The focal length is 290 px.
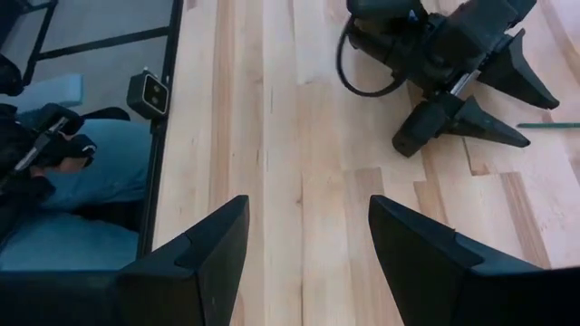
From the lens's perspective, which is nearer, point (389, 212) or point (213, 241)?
point (213, 241)

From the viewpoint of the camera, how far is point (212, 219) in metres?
0.082

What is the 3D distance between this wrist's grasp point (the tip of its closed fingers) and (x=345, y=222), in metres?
0.213

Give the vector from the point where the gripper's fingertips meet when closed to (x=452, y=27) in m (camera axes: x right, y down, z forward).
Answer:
(0.124, -0.127, 0.129)

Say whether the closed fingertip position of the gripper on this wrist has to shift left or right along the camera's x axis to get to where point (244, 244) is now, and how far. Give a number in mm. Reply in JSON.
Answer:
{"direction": "left", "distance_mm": 25}

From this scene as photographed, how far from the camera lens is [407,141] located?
27.8 cm

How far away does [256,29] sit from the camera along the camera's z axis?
43.4cm

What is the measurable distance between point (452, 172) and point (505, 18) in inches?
5.67

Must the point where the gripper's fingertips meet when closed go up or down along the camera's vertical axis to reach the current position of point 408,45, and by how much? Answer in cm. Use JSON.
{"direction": "up", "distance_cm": 13.1}

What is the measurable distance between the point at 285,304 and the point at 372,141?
19.8cm

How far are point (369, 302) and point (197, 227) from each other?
0.256 m

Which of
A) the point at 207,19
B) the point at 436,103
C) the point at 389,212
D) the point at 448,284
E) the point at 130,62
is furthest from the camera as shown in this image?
the point at 130,62

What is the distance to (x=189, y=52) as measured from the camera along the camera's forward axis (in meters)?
0.449

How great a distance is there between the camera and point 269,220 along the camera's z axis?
1.084ft

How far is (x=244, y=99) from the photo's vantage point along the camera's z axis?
396mm

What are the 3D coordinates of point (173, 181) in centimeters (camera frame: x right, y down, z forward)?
(-14.7, 2.8, 37.7)

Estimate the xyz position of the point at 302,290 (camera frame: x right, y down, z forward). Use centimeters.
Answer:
(1.4, 13.2, 29.7)

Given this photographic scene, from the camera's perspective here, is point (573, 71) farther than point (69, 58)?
No

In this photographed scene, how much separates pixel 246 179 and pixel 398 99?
0.665 ft

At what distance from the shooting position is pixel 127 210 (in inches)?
25.76

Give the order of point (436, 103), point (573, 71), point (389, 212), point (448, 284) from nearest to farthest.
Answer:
1. point (448, 284)
2. point (389, 212)
3. point (436, 103)
4. point (573, 71)

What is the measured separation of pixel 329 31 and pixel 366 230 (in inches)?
10.59

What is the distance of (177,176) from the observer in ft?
1.243

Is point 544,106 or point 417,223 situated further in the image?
point 544,106

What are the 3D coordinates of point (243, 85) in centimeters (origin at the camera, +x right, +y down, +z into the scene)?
(-6.2, -10.2, 40.3)

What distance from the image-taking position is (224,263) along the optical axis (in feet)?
0.239

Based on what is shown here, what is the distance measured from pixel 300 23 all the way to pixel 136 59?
5.248ft
